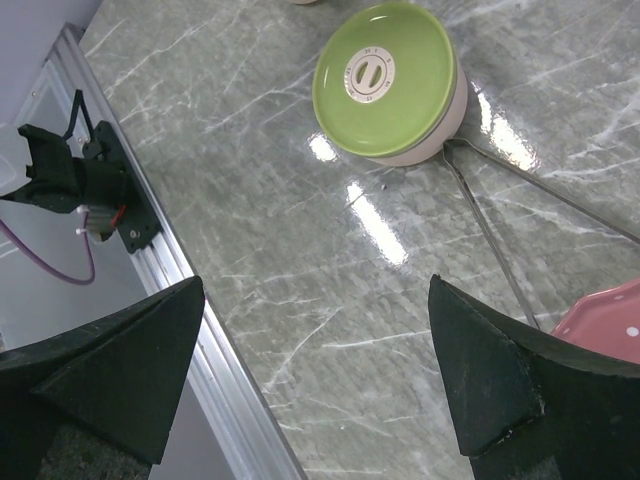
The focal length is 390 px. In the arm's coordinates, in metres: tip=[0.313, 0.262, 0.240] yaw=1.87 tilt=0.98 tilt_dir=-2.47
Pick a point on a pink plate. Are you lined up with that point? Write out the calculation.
Pink plate: at (601, 324)
Spot straight below the gripper: (447, 261)
Error right in the picture ≈ 0.113 m
Error up in the picture ≈ -0.043 m
Picture right, in the arm's axes = (cos(yaw), sin(yaw)) = (cos(1.87), sin(1.87)) = (-0.295, 0.956)
Picture up, in the arm's axes = (-sin(yaw), cos(yaw)) = (-0.956, -0.295)
Move = error right × picture right + error up × picture up = 0.113 × (-0.295, 0.956) + (-0.043) × (-0.956, -0.295) = (0.008, 0.121) m
Goal = tip + move = (0.313, 0.262) + (0.008, 0.121) = (0.321, 0.383) m
Distance to move = √(0.008² + 0.121²) = 0.121 m
Lined up (within 0.02 m)? 0.121 ≥ 0.02, so no
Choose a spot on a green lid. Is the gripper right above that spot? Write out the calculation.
Green lid: at (385, 72)
Spot straight below the gripper: (447, 261)
Error right in the picture ≈ -0.029 m
Error up in the picture ≈ 0.147 m
Picture right, in the arm's axes = (cos(yaw), sin(yaw)) = (cos(1.87), sin(1.87)) = (-0.295, 0.956)
Picture up, in the arm's axes = (-sin(yaw), cos(yaw)) = (-0.956, -0.295)
Move = error right × picture right + error up × picture up = -0.029 × (-0.295, 0.956) + 0.147 × (-0.956, -0.295) = (-0.132, -0.071) m
Goal = tip + move = (0.313, 0.262) + (-0.132, -0.071) = (0.181, 0.191) m
Distance to move = √((-0.132)² + (-0.071)²) = 0.150 m
Lined up (within 0.02 m)? 0.150 ≥ 0.02, so no
